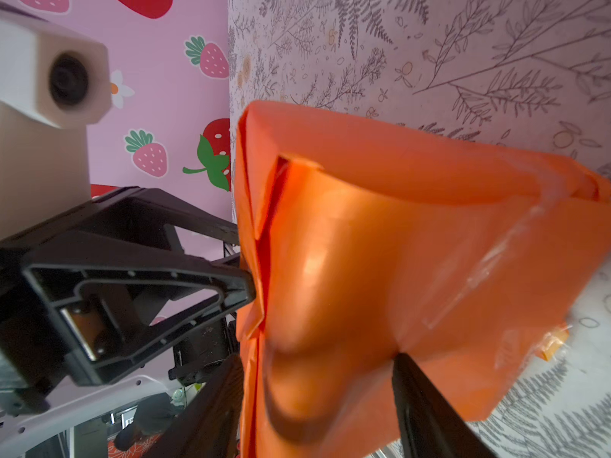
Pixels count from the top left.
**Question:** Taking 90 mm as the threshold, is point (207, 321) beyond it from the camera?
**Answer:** yes

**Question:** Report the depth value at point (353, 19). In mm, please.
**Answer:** 224

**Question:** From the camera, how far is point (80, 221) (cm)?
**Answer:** 12

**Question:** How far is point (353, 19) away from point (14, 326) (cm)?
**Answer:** 28

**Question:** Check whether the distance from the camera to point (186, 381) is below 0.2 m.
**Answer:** no

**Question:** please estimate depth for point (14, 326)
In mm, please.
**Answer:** 97

